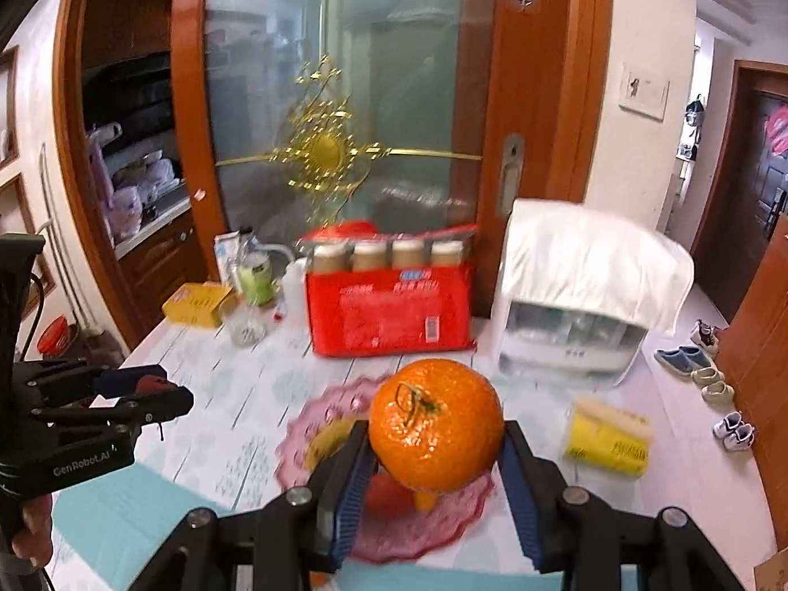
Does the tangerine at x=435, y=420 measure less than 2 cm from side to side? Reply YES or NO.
NO
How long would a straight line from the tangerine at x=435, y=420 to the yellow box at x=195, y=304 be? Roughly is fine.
about 79 cm
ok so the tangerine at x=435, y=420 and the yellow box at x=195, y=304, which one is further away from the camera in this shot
the yellow box
